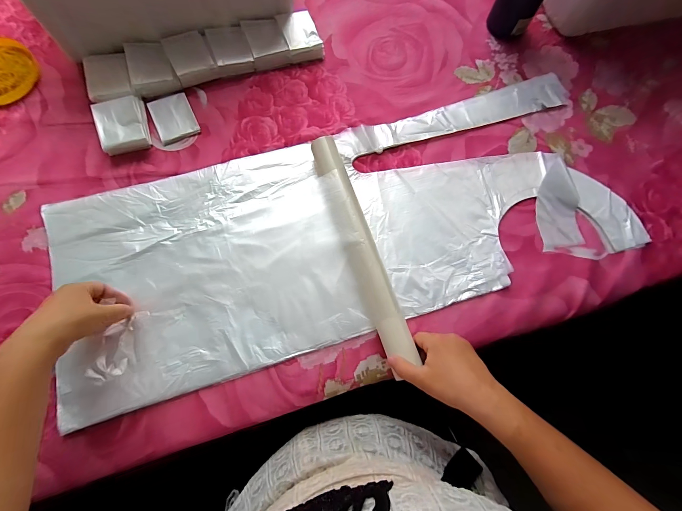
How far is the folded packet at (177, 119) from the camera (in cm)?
50.1
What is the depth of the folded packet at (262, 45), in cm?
54.8
